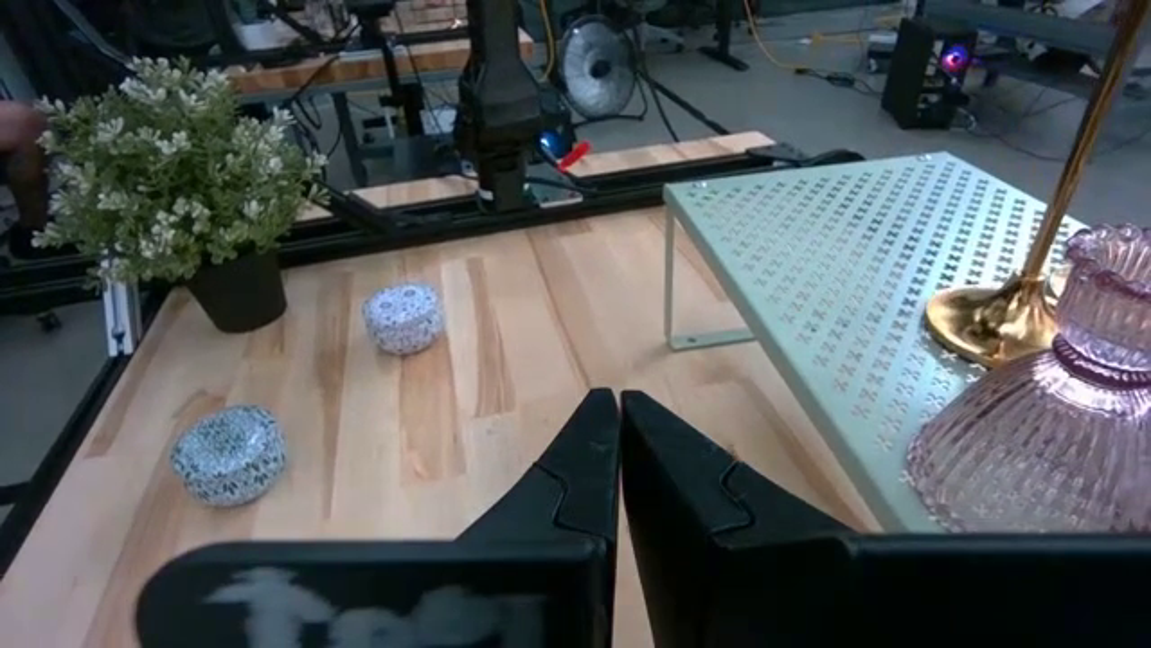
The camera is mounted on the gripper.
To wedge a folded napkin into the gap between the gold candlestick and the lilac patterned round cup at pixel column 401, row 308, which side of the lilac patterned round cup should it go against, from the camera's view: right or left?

right

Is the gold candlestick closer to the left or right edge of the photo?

right

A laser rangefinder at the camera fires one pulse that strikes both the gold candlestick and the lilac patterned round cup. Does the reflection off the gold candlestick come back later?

no

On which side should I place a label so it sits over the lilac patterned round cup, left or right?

left

